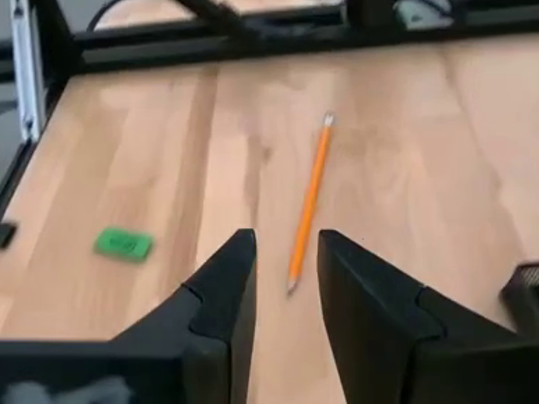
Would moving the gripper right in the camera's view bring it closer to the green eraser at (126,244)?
no
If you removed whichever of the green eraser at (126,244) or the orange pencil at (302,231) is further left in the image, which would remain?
the orange pencil
